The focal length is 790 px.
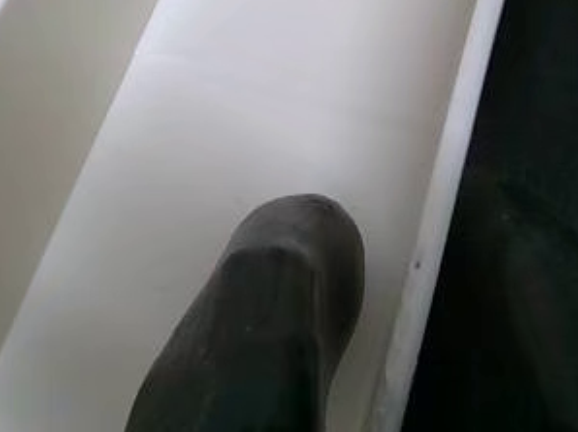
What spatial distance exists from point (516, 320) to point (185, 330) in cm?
2.9

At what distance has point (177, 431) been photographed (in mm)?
63

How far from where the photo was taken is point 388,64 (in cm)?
13.4

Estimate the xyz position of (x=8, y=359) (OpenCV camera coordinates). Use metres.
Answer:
(-0.043, 0.022, 0.125)

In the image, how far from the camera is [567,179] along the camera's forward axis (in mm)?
121

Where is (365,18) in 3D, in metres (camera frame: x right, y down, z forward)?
(0.014, -0.036, 0.140)

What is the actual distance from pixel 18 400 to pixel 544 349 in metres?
0.09

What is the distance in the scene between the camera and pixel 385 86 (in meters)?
0.13

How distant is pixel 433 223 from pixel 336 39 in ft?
0.24

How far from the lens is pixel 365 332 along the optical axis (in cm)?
10.1

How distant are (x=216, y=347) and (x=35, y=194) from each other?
0.07m

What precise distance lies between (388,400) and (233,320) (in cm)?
1.5

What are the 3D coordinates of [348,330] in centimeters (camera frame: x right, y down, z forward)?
(0.6, 1.2, 8.7)

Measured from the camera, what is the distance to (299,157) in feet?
0.43

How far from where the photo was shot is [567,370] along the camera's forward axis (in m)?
0.06

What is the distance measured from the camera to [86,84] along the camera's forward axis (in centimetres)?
13.4

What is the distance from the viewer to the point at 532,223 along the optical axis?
75 mm
